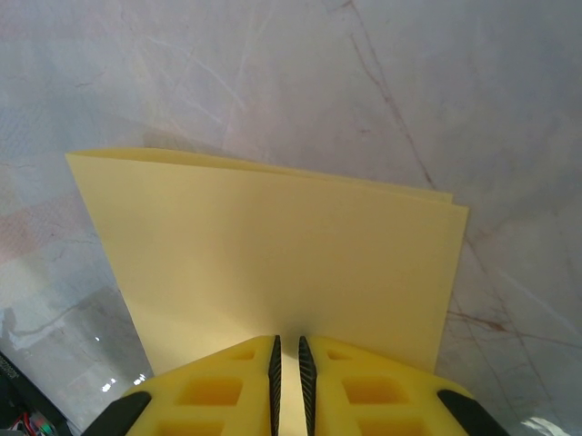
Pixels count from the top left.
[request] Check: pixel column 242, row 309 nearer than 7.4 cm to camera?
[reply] No.
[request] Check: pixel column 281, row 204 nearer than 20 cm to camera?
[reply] Yes.
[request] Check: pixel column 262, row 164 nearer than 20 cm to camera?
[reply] Yes.
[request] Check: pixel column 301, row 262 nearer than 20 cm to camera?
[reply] Yes.
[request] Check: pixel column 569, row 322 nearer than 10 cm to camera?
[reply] Yes.
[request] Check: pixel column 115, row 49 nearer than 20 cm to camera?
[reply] Yes.
